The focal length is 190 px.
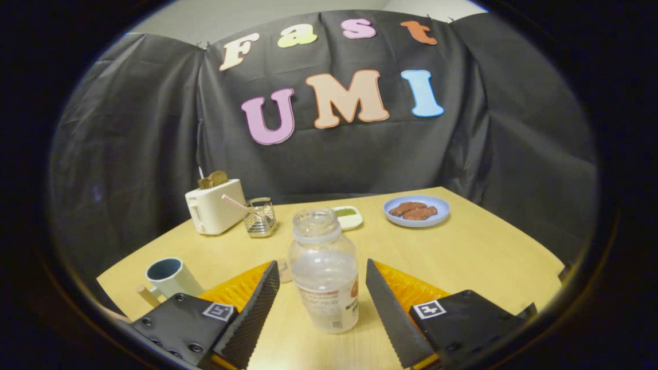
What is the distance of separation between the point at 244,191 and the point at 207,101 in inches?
29.32

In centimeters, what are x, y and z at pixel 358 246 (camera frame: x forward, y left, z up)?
(37.9, -6.3, -15.0)

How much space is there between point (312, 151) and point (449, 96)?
0.73m

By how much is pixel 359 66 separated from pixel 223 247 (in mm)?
1007

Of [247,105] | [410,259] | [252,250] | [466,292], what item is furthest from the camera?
[247,105]

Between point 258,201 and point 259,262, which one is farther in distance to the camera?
point 258,201

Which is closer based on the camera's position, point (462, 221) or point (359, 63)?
point (462, 221)

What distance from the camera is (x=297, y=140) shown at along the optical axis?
871 millimetres

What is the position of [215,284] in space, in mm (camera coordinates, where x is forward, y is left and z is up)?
(266, 220, -220)

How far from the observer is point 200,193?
0.48 meters

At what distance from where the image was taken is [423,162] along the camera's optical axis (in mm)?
747

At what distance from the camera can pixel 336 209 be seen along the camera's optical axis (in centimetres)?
58.6

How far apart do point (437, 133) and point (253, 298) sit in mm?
869

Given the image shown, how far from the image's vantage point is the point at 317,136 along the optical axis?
0.85m

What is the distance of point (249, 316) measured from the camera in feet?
0.21

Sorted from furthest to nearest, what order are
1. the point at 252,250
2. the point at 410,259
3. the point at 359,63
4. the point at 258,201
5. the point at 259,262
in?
1. the point at 359,63
2. the point at 258,201
3. the point at 252,250
4. the point at 259,262
5. the point at 410,259

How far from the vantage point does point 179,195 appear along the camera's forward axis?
32.09 inches

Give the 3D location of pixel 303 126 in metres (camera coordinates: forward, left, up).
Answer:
(0.850, 0.120, 0.321)

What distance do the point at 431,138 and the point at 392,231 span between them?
0.55m

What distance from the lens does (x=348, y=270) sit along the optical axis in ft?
0.45

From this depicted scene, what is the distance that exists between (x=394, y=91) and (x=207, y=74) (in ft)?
3.96

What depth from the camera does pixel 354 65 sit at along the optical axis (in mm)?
735

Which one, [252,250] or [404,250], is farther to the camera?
[252,250]
